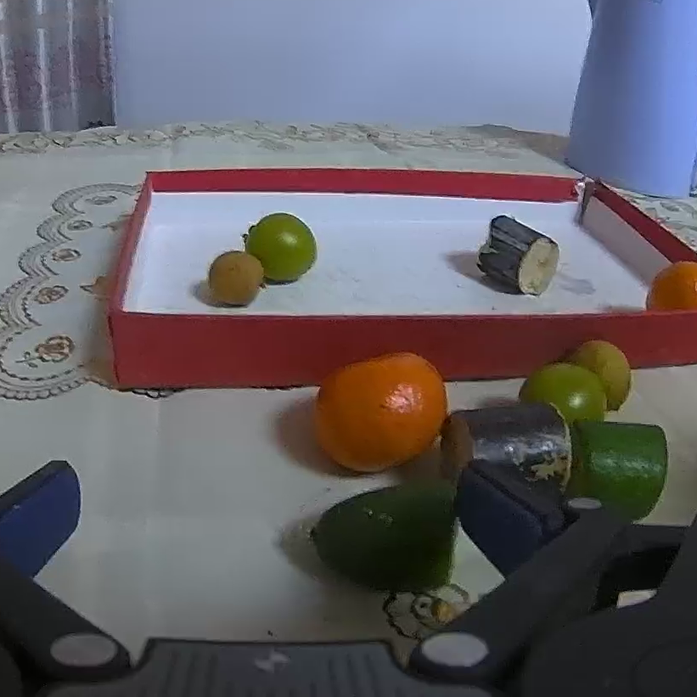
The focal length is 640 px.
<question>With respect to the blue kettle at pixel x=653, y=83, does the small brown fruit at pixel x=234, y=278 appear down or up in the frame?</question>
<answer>down</answer>
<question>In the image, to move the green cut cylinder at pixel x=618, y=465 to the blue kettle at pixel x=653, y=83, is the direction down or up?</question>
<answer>up</answer>
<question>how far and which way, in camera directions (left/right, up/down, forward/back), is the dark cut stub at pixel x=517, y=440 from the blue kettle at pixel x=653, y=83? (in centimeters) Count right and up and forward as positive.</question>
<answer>(-30.4, -26.8, -33.6)</answer>
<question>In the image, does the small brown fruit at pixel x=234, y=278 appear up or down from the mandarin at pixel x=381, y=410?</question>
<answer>up</answer>
